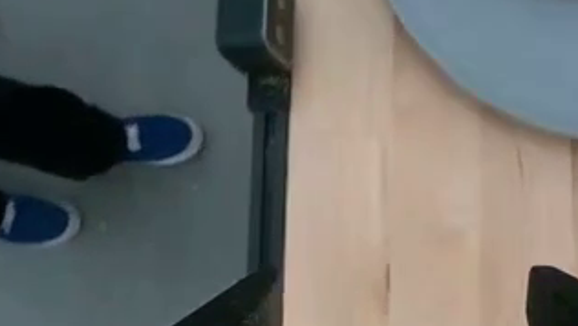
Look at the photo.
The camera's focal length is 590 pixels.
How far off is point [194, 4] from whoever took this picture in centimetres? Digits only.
130

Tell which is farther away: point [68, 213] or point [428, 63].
point [68, 213]

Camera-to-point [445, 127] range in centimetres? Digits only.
30

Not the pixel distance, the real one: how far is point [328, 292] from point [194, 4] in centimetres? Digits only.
110

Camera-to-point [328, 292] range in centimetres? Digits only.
31

